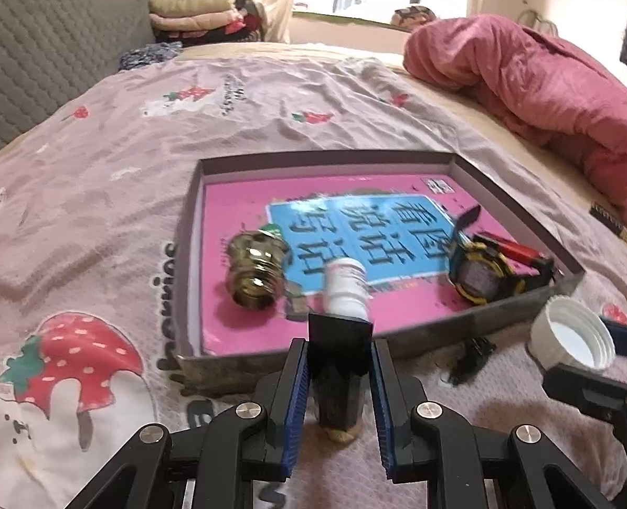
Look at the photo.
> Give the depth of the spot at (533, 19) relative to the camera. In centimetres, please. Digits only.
212.2
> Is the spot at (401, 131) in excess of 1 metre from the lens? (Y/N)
N
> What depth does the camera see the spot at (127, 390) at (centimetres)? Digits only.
14.6
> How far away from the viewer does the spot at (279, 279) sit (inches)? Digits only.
7.5
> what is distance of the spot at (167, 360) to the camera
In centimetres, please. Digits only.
17.1
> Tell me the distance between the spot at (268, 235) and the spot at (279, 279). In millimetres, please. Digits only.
28
